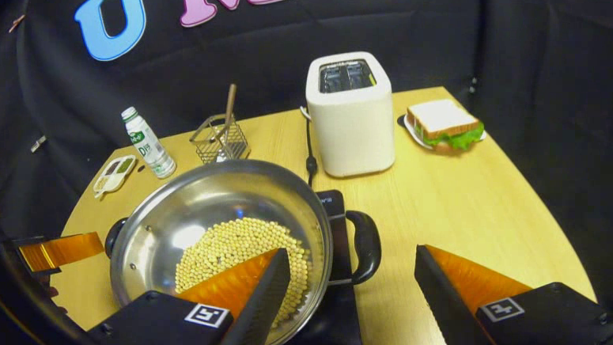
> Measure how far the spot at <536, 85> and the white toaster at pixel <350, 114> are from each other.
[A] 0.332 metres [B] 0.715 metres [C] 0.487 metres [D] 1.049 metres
B
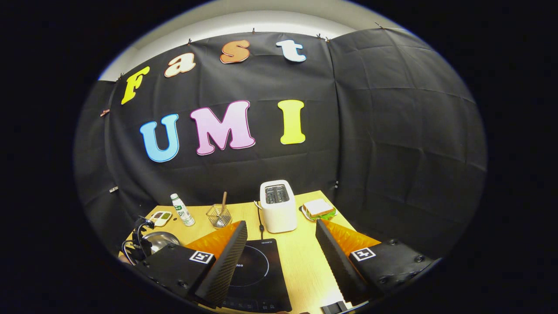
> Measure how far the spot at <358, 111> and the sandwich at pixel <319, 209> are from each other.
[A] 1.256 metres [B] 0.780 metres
B
